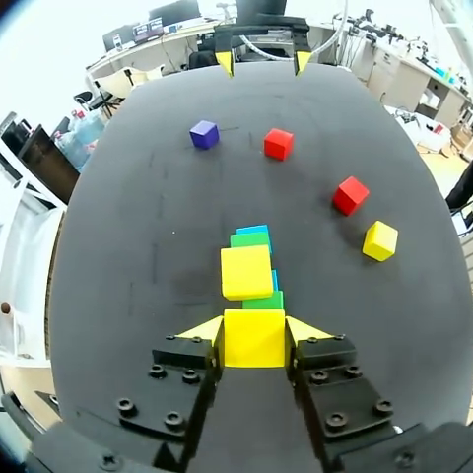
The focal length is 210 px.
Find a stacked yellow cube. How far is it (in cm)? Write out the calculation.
Pixel: (246, 273)
Edge pixels: (243, 246), (248, 299)
Size in the image = √((248 - 243)² + (299 - 246)²) = 53 px
True size ≈ 3.4 cm
Distance from the camera = focal length × true size / size in the image = 210 × 3.4 / 53 = 13.5 cm
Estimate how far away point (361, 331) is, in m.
0.188
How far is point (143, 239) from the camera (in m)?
0.236
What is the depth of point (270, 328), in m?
0.102
